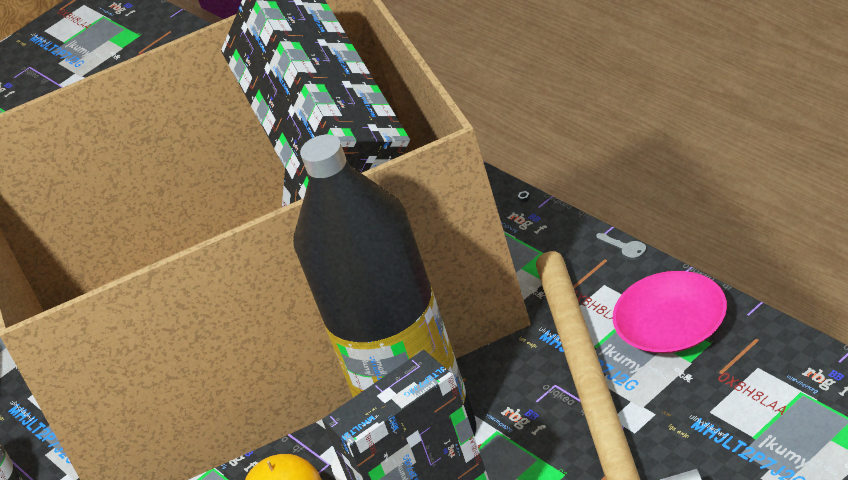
Between the bottle @ (x=366, y=272) and the key @ (x=627, y=249), the lens is nearest to the bottle.
The surface at (x=592, y=437) lies at roughly 1.4 meters from the camera.
The box @ (x=309, y=84) has a depth from the camera of 1.5 meters.
